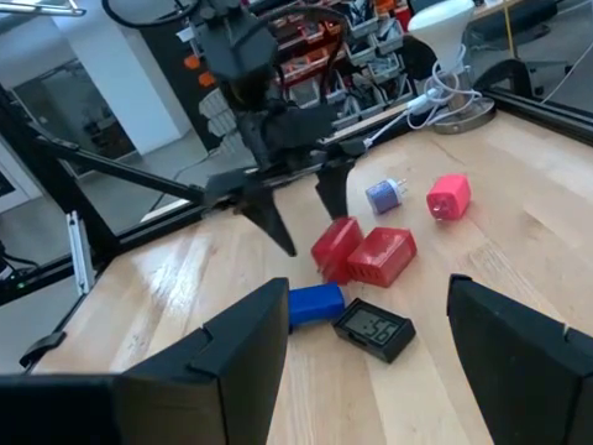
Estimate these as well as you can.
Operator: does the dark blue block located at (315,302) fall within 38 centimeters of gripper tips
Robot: Yes
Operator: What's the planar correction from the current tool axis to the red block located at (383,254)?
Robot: 4.0 centimeters to the right, then 9.9 centimeters down
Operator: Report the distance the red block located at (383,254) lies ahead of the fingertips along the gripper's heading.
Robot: Roughly 24.2 centimeters
